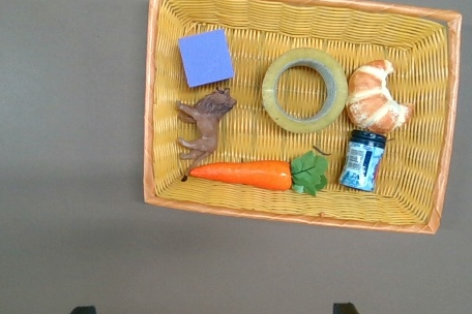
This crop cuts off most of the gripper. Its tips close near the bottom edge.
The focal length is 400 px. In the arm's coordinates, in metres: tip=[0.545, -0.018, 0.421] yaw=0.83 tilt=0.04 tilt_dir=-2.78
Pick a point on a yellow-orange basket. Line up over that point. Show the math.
Yellow-orange basket: pixel (151, 91)
Going straight down, the gripper lands at: (243, 179)
Offset right in the image ~ -0.111 m
Offset up in the image ~ 0.120 m
Image right, in the arm's axes = (cos(yaw), sin(yaw)) = (cos(0.83), sin(0.83)) = (0.675, 0.738)
Image up, in the arm's axes = (-sin(yaw), cos(yaw)) = (-0.738, 0.675)
Move = offset right * image right + offset up * image up = -0.111 * (0.675, 0.738) + 0.120 * (-0.738, 0.675) = (-0.163, -0.001) m
Target = tip + move = (0.545, -0.018) + (-0.163, -0.001) = (0.382, -0.019) m
Distance to move = sqrt((-0.163)**2 + (-0.001)**2) = 0.163 m
Lined up already (within 0.02 m)? 0.163 >= 0.02, so no
